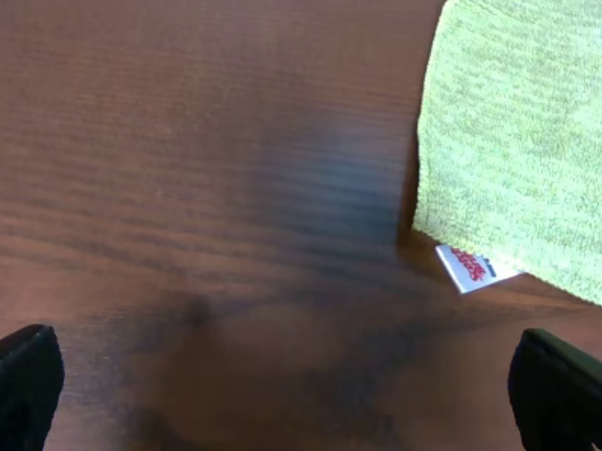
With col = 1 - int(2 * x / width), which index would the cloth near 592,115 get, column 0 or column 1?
Column 0
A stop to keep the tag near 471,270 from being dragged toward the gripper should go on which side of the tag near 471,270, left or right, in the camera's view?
Left
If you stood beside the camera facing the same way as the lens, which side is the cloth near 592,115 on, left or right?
Right
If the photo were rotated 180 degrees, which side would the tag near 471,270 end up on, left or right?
Left
